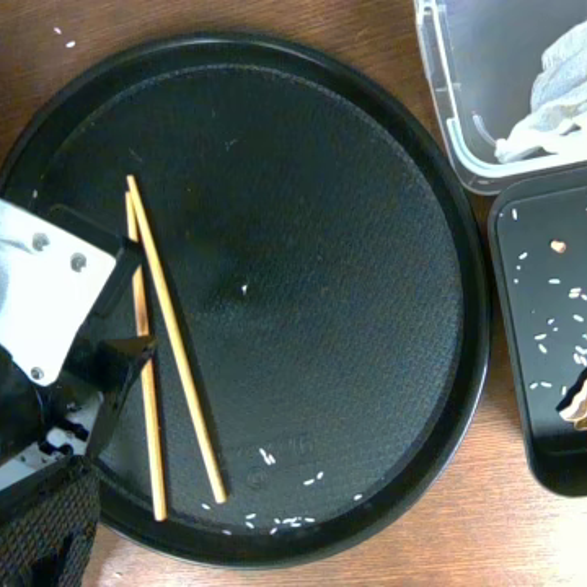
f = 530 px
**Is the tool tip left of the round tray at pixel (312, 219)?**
no

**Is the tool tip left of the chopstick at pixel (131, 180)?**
no

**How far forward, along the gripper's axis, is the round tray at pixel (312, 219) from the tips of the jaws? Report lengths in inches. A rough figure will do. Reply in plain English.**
Along the tool axis, the round tray at pixel (312, 219) sits beyond the tool tip by 11 in.

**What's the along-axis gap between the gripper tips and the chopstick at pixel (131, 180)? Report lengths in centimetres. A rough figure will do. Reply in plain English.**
Projected onto the approach axis, the distance from the fingertips to the chopstick at pixel (131, 180) comes to 30 cm.

